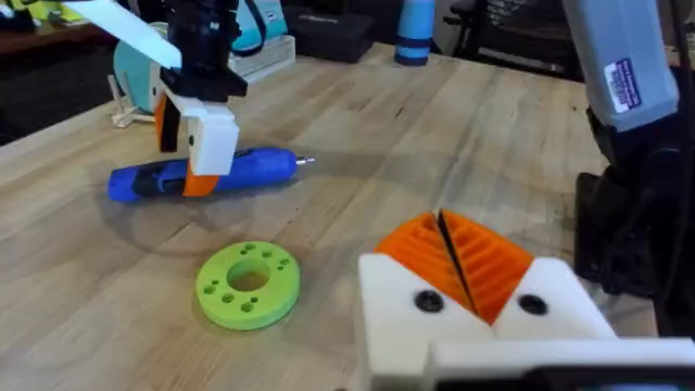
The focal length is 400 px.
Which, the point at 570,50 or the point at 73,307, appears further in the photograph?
the point at 570,50

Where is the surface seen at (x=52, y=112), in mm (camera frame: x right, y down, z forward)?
(-1767, -526, 2390)

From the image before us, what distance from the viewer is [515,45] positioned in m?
1.670

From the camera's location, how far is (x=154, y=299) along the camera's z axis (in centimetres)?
34.5

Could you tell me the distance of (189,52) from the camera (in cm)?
34.4

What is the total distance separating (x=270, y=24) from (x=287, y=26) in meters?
0.084

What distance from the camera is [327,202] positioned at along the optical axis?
1.518 feet

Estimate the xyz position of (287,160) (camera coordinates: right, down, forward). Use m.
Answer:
(-0.067, -0.046, 0.464)

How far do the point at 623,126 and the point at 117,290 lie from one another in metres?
0.465

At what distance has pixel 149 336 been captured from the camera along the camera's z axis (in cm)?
31.6

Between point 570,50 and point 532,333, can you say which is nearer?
point 532,333

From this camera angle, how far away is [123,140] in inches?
21.51

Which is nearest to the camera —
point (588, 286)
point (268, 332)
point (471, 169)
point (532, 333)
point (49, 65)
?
point (532, 333)

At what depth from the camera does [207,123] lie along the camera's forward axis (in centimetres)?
33.7

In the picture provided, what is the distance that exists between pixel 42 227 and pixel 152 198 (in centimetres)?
10.6

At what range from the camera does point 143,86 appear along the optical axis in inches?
22.79

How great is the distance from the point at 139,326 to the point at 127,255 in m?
0.087

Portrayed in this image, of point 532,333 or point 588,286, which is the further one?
point 588,286

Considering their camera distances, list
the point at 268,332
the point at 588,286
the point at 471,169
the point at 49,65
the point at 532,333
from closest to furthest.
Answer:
the point at 532,333, the point at 268,332, the point at 588,286, the point at 471,169, the point at 49,65

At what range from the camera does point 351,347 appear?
318 mm

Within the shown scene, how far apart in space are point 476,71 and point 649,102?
0.553 meters

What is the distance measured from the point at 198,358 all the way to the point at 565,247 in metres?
0.377

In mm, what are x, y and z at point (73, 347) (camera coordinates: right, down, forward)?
(-210, 114, 306)
